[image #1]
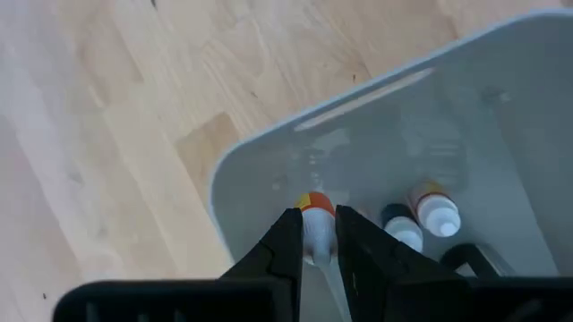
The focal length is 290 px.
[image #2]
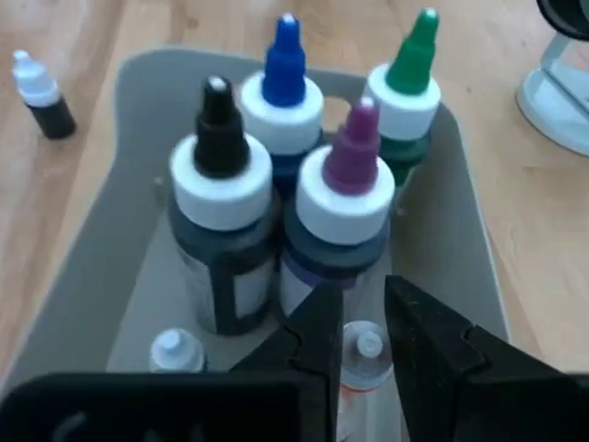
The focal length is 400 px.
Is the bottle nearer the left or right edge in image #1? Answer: right
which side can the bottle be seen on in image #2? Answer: left
